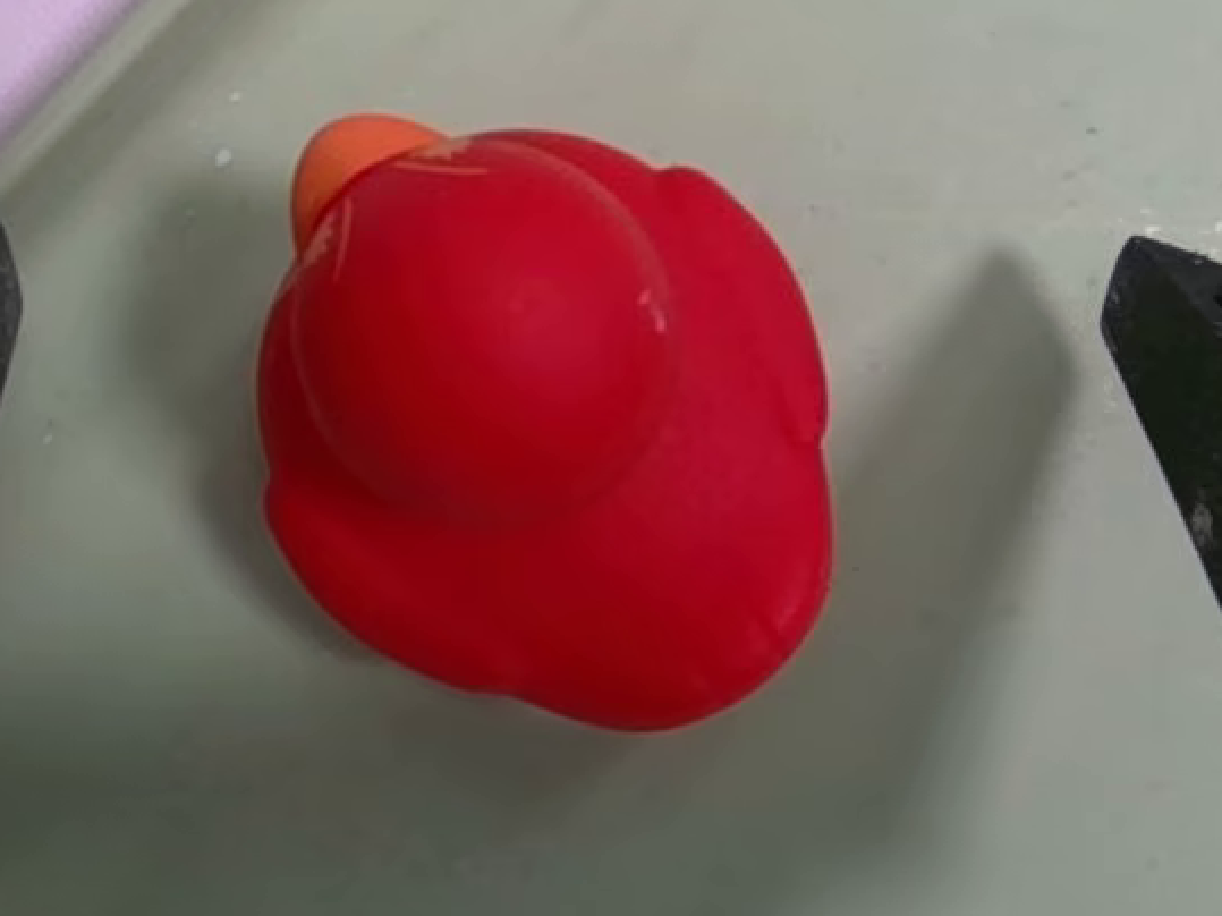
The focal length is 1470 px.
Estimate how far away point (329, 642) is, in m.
0.13
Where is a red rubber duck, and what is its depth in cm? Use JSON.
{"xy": [536, 348], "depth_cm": 9.4}
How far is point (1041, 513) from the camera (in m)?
0.13
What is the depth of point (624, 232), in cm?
9.9
